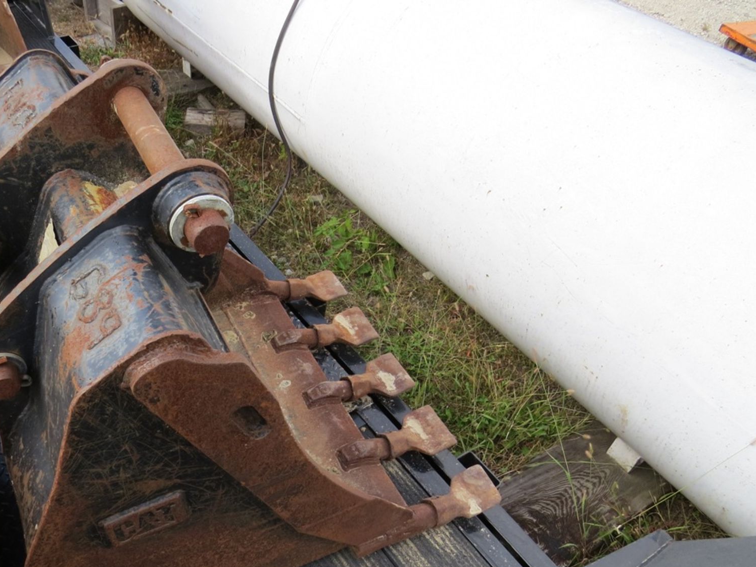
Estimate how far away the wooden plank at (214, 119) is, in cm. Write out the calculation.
Opposite edges: (183, 120), (246, 124)
Real span ≈ 32.8 cm
Span in the image = √((246 - 183)² + (124 - 120)²) = 63 px
Focal length ≈ 700 px
Depth = focal length × real span / span in the image = 700 × 32.8 / 63 = 364.4 cm
